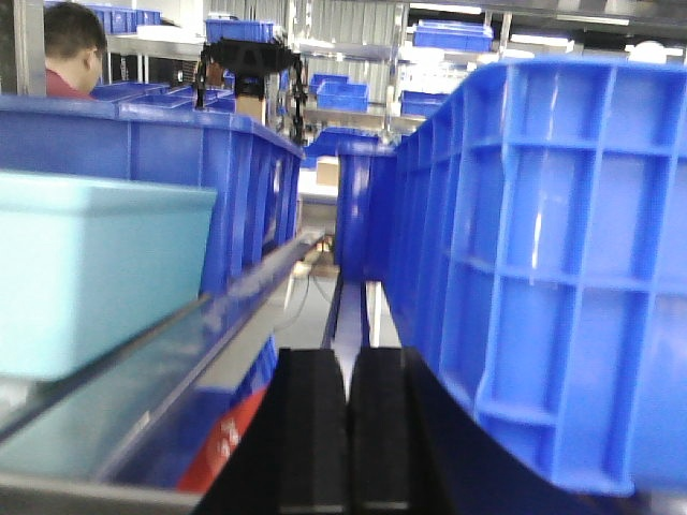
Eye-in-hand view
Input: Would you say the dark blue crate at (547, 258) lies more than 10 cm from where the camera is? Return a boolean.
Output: true
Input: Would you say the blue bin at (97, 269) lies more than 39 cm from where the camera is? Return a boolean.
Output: false
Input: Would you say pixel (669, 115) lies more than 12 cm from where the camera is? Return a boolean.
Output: true
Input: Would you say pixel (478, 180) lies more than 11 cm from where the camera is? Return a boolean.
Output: true
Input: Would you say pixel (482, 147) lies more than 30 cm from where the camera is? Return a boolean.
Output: false
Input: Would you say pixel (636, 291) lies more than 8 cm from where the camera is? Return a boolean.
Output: true
